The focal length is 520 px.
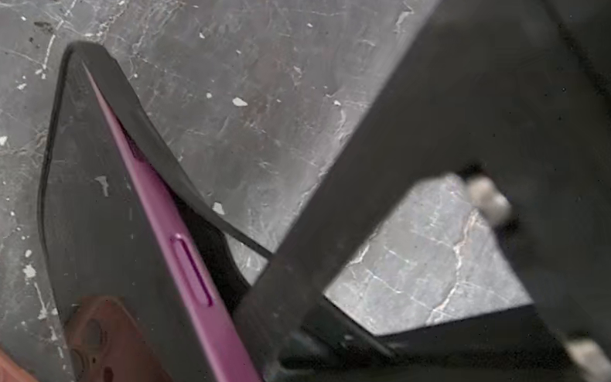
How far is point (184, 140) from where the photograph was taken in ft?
0.770

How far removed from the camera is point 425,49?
0.061 metres

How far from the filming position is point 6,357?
186 mm

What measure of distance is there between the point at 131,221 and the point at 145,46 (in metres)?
0.155

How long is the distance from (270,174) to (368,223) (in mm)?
170

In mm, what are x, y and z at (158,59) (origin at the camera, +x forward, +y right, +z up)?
(245, -72, 59)

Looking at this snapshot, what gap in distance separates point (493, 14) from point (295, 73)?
20.7cm

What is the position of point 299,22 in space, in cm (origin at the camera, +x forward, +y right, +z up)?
(26.8, -0.6, 7.8)

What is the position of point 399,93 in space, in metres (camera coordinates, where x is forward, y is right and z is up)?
(0.064, 0.010, 0.010)

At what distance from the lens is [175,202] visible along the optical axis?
0.371 ft

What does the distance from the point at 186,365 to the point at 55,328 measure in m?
0.131

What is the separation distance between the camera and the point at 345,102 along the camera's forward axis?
25.9 cm

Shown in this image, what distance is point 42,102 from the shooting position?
225mm

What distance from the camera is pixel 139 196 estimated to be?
0.364 ft

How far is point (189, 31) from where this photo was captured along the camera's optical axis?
0.831ft

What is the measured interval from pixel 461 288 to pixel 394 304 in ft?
0.100

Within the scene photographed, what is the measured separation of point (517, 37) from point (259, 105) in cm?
19.9

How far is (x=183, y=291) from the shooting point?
0.096 m
